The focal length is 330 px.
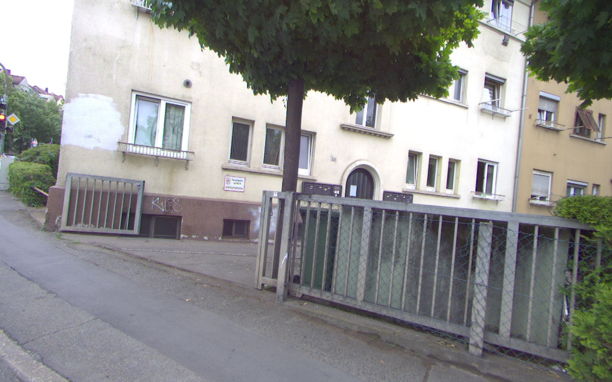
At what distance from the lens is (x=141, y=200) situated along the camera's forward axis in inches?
277

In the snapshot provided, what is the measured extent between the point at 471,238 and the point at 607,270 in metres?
0.96

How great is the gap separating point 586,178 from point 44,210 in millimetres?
18904

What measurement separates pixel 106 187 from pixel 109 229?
837 mm

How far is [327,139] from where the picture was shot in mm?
9052

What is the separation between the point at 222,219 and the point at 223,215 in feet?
0.30

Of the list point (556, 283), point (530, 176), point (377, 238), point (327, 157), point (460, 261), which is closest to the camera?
point (556, 283)

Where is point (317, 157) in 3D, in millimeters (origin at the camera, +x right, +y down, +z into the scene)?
(298, -855, 8945)

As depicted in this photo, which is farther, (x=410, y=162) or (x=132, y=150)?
(x=410, y=162)

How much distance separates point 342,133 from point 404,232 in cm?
618

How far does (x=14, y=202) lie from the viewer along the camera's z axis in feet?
29.4

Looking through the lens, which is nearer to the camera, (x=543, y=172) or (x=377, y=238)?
(x=377, y=238)

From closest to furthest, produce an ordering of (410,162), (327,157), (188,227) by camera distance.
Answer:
(188,227)
(327,157)
(410,162)

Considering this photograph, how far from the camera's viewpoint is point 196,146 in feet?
25.1

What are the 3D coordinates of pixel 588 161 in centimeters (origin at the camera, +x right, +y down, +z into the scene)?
(1196, -119, 1387)

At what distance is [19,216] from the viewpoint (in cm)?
739

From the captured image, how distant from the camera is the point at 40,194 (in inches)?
325

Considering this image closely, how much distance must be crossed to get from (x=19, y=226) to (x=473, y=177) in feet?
40.8

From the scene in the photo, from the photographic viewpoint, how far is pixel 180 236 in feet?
24.5

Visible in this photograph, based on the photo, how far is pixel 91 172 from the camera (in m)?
6.82

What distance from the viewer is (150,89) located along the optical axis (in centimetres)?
724

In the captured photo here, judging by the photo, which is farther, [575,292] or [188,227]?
[188,227]

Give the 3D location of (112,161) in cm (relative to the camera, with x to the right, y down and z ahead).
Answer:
(-404, -60, 698)
